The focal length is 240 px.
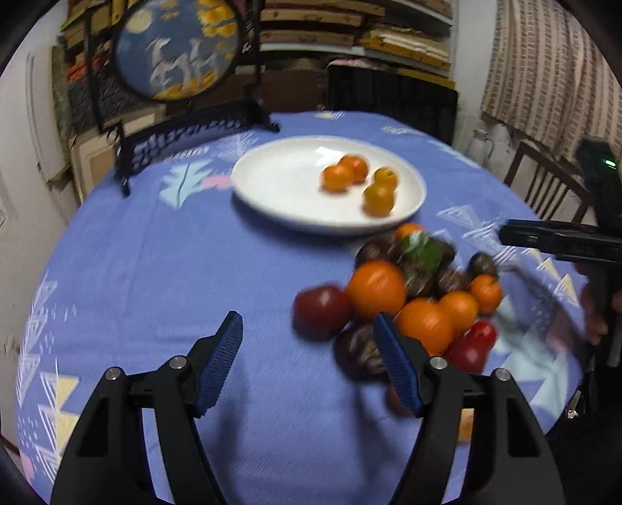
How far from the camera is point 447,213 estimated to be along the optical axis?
0.303m

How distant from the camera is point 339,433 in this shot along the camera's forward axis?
0.120 metres

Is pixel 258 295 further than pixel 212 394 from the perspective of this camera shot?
Yes

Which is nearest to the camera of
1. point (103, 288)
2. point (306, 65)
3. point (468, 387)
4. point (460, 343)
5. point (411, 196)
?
point (468, 387)

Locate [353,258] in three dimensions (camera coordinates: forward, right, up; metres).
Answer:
(0.234, 0.045, -0.002)

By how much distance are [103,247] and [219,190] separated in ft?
0.619

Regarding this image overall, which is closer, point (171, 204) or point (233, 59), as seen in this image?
point (171, 204)

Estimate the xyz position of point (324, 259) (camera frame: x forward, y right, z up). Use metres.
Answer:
(0.231, 0.016, -0.003)

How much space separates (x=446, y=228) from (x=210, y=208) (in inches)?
12.24

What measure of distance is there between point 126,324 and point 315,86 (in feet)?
4.492

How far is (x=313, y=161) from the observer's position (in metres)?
0.374

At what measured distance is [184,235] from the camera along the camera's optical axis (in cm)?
25.0

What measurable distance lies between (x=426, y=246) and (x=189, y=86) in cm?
52.9

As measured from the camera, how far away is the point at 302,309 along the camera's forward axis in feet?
0.509

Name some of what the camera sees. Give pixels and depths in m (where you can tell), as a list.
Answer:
- black stand [198,128]: 0.447 m
- white plate [280,183]: 0.324 m
- wooden chair [544,187]

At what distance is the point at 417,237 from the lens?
0.667ft

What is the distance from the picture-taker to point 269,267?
8.75 inches

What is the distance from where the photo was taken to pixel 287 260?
0.750 feet
